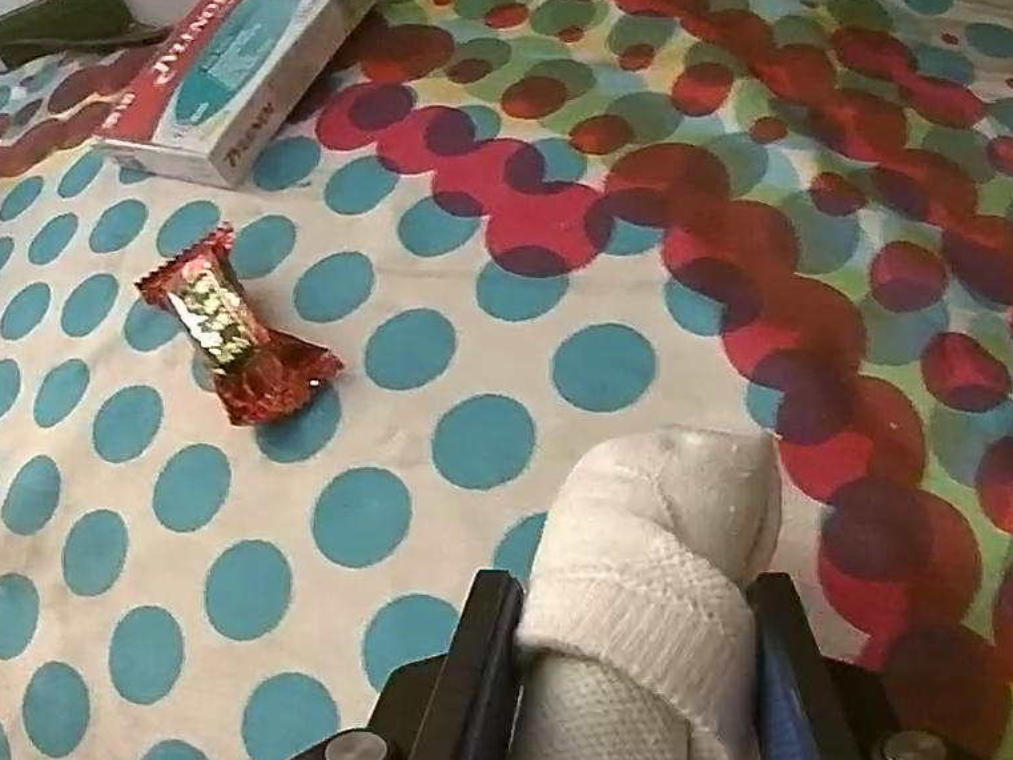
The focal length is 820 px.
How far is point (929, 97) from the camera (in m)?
0.231
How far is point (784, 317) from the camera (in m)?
0.191
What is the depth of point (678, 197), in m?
0.215
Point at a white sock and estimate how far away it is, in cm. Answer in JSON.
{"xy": [634, 730], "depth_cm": 9.5}
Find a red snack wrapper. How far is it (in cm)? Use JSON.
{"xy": [265, 369], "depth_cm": 18.4}
